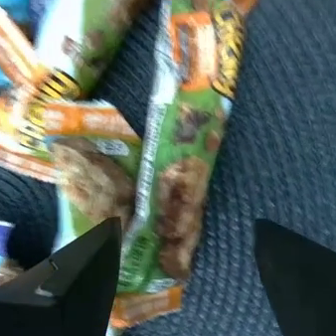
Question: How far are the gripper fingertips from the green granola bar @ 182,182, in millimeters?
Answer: approximately 17 millimeters

